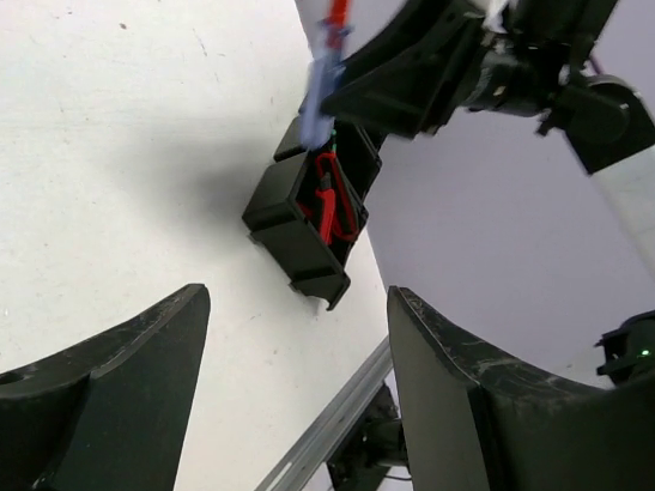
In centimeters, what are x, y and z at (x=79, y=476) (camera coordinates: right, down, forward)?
(-3.8, 3.5, 7.0)

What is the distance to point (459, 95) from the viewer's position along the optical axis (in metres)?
0.355

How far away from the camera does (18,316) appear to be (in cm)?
31.8

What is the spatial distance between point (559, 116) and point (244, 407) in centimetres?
39.8

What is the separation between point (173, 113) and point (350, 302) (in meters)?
0.379

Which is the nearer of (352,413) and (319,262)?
(319,262)

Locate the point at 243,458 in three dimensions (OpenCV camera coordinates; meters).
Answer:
(-0.085, 0.215, 0.471)

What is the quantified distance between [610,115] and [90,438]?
1.313ft

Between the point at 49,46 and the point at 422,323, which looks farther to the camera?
the point at 49,46

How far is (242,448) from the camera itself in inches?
18.56

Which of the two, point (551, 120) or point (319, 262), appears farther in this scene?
point (319, 262)

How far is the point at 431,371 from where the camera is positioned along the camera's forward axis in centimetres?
9.5

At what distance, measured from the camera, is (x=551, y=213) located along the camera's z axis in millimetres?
747

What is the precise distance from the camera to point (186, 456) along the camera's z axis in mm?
412

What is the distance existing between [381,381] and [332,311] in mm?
161

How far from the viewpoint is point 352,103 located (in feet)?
1.152

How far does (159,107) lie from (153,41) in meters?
0.073

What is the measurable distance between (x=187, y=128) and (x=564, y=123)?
0.360 metres

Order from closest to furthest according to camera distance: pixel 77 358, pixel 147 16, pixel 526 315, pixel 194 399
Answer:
pixel 77 358 → pixel 194 399 → pixel 147 16 → pixel 526 315

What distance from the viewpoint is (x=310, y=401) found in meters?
0.585

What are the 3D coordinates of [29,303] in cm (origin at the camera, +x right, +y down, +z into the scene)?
(-21.2, 4.1, 32.6)

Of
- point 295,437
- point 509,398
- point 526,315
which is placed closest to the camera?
point 509,398

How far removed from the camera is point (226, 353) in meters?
0.481
